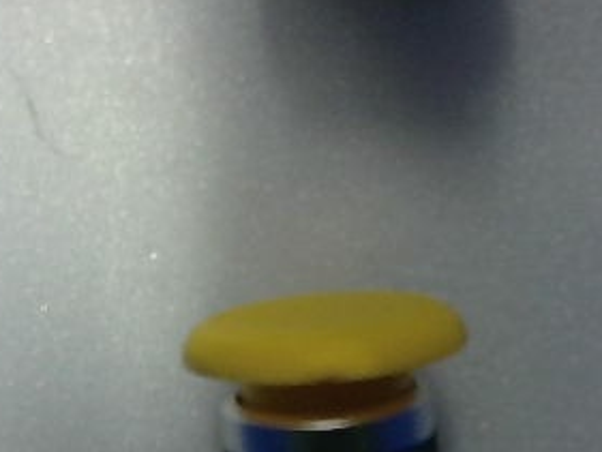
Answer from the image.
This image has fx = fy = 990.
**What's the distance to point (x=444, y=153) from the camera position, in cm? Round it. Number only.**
16

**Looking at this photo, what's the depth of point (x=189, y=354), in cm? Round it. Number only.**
14

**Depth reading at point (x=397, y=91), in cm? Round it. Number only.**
16

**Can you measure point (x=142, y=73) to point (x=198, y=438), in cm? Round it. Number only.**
6

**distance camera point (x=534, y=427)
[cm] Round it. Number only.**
16

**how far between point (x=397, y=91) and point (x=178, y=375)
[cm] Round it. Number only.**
6

